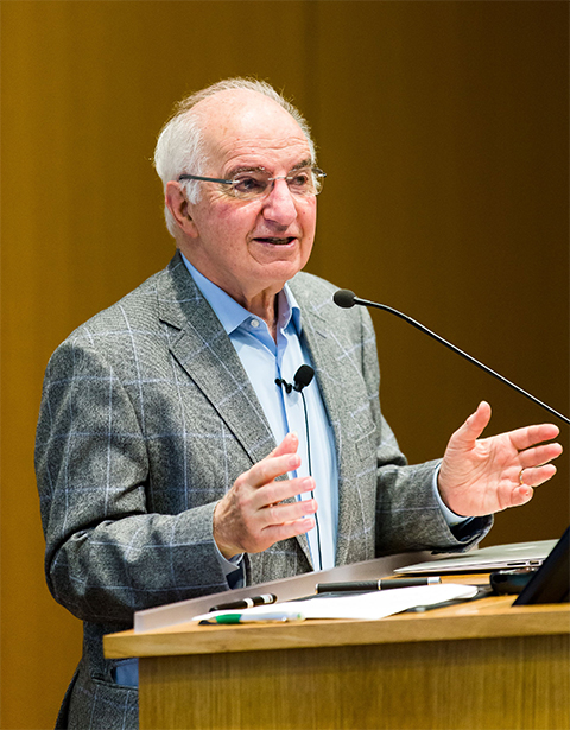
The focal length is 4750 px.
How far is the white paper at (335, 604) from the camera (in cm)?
606.0
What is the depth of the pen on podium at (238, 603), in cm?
614.8
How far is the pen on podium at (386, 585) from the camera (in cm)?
622.1
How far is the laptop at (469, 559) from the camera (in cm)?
641.4
